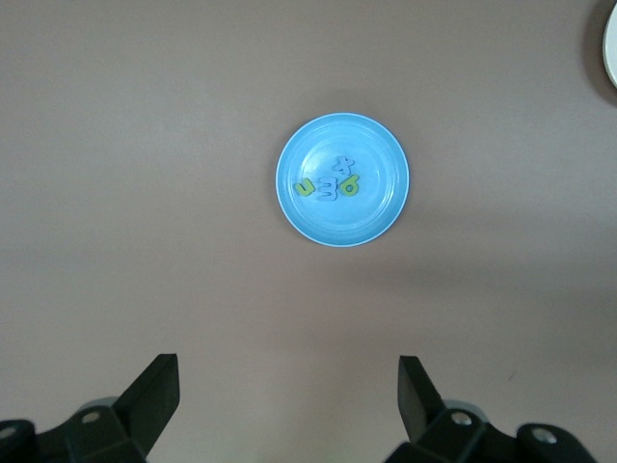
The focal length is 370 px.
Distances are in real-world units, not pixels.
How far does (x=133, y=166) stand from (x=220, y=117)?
6.25 inches

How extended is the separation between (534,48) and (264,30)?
401mm

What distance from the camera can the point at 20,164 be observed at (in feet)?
1.93

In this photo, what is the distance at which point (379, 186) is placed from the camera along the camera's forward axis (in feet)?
1.90

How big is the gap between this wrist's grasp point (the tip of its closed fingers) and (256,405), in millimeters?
555

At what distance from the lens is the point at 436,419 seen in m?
0.11

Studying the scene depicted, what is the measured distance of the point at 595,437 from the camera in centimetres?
66.1

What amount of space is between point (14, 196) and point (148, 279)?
0.25 meters

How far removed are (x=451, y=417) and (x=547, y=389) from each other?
27.14 inches

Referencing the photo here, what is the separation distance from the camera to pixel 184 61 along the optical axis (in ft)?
1.83

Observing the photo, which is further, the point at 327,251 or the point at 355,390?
the point at 355,390

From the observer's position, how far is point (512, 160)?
578 millimetres

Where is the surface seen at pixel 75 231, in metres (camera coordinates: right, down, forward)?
(-0.385, -0.008, 0.605)

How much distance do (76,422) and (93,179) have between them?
1.907ft

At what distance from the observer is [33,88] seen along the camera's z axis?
56.6cm

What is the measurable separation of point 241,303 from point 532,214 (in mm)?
494

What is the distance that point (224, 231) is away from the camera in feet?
1.98

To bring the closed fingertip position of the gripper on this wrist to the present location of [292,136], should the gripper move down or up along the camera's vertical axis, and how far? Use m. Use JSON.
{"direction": "up", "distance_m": 0.208}

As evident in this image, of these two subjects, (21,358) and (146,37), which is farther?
(21,358)

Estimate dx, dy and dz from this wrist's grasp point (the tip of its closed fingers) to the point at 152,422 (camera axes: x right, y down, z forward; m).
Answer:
(-0.045, 0.002, -0.036)

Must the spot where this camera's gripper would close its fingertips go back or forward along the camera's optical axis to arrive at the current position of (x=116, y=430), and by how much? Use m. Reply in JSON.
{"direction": "back", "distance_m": 0.066}

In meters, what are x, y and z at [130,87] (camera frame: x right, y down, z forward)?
(-0.276, -0.226, 0.565)

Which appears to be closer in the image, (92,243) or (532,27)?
(532,27)

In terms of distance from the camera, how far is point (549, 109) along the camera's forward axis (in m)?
0.56

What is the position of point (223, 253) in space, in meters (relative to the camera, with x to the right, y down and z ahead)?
(-0.144, 0.029, 0.609)
